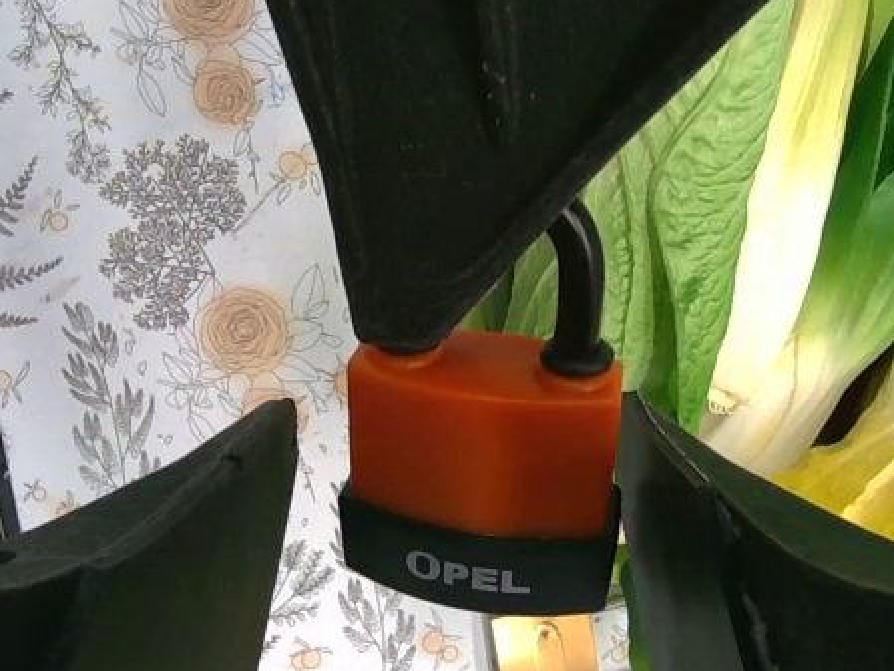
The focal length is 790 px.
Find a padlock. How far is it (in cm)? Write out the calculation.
Position in the image: (476, 500)
Endpoints: (351, 402), (620, 410)
Size in pixels = sqrt((620 - 351)^2 + (410 - 402)^2) = 269 px
Physical size: about 4.0 cm
Distance from the camera = focal length * physical size / size in pixels = 790 * 4.0 / 269 = 11.7 cm
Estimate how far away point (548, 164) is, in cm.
9.1
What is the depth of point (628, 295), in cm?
24.1
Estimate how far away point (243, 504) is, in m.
0.112
